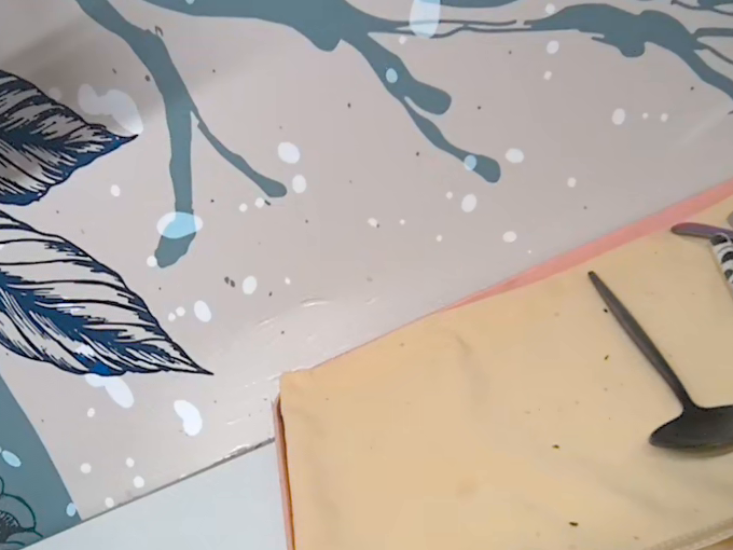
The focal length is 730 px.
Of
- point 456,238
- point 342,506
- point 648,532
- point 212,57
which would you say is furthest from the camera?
point 456,238

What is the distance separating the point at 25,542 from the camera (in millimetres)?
520

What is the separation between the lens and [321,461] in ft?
1.263

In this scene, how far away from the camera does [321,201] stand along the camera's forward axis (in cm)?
48.0

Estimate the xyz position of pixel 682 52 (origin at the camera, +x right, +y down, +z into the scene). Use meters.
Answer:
(0.181, -0.117, 0.490)

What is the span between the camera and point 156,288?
0.476 metres

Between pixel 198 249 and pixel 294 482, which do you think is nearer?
pixel 294 482

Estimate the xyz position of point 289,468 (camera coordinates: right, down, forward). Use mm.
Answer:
(-44, 102, 395)

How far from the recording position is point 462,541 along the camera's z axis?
1.038 ft

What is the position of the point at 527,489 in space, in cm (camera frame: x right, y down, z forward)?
(7.0, 9.1, 33.1)

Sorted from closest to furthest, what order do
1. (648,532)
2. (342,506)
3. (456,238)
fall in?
(648,532) → (342,506) → (456,238)

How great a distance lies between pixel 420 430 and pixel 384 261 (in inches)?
5.77

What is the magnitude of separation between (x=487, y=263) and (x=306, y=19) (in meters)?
0.191

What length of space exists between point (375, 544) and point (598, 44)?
0.310 m

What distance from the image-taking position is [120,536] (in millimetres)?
423

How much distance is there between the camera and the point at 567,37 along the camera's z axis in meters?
0.474

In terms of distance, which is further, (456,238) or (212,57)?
(456,238)

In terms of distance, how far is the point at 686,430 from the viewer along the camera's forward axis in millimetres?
329

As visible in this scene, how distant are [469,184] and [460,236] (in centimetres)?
3.2

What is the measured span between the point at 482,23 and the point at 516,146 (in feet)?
0.240

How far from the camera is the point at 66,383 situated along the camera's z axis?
48.4cm
